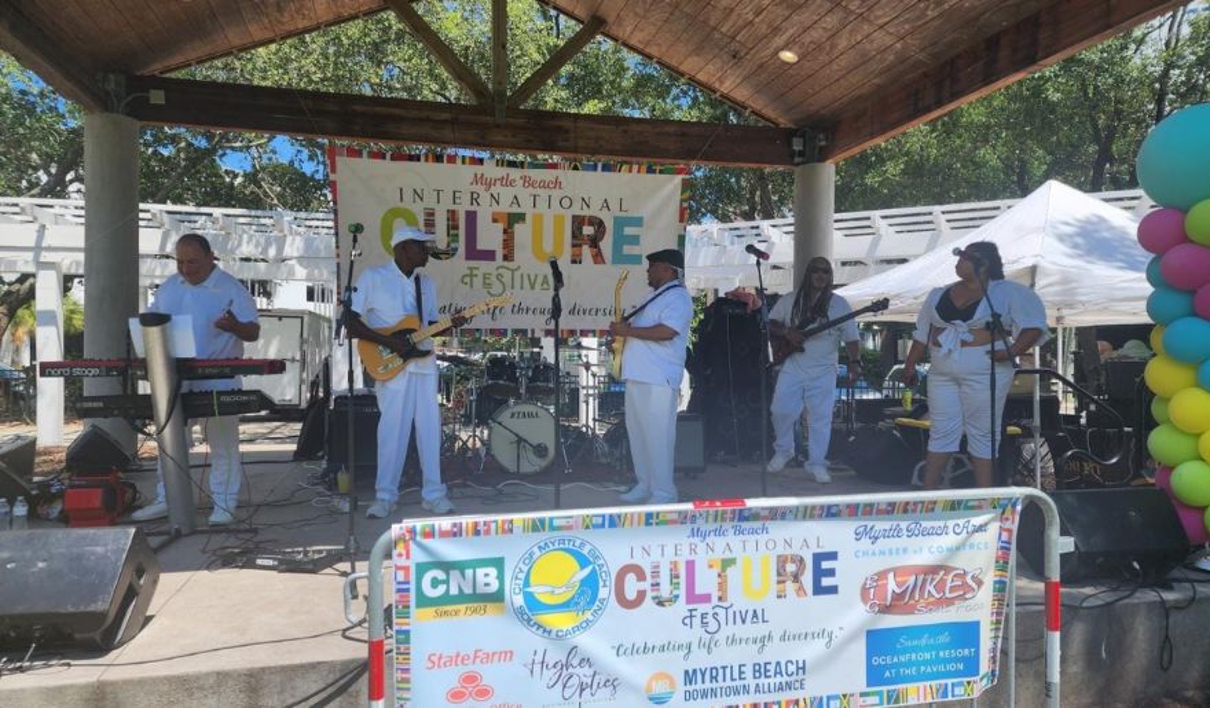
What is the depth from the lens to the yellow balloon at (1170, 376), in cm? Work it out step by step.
Edges: (1143, 375), (1196, 375)
Real span parallel to the image plane ~ 30.5 cm
Apparent span = 1196 - 1143 = 53 px
Focal length ~ 790 px
Depth = focal length * real span / apparent span = 790 * 30.5 / 53 = 454.6 cm
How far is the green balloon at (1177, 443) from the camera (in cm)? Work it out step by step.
Edges: (1147, 445), (1197, 445)
Real span parallel to the image plane ~ 29.1 cm
Apparent span = 1197 - 1147 = 50 px
Depth = focal length * real span / apparent span = 790 * 29.1 / 50 = 459.8 cm
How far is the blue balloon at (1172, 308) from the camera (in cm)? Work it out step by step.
Edges: (1146, 306), (1193, 306)
Real span parallel to the image plane ~ 27.4 cm
Apparent span = 1193 - 1146 = 47 px
Depth = focal length * real span / apparent span = 790 * 27.4 / 47 = 460.6 cm
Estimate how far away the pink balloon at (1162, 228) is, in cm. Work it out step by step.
Edges: (1136, 236), (1186, 236)
Real span parallel to the image plane ~ 29.2 cm
Apparent span = 1186 - 1136 = 50 px
Depth = focal length * real span / apparent span = 790 * 29.2 / 50 = 461.4 cm
